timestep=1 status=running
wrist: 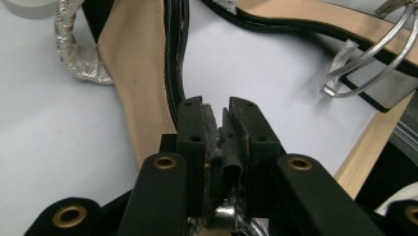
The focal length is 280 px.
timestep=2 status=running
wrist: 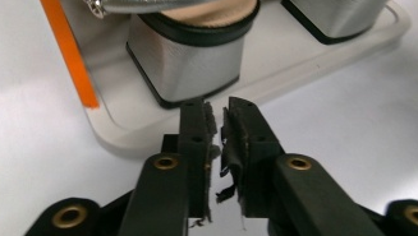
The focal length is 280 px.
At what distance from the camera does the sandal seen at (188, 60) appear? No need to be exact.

12 centimeters

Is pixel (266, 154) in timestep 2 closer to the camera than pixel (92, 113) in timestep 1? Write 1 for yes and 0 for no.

1

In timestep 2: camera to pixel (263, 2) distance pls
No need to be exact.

20 centimeters

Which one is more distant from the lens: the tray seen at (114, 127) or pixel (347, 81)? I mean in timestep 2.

pixel (347, 81)

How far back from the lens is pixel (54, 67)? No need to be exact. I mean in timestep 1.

19 centimeters

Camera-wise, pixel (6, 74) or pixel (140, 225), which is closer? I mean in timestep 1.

pixel (140, 225)

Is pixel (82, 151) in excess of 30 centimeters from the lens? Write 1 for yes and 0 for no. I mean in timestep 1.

0

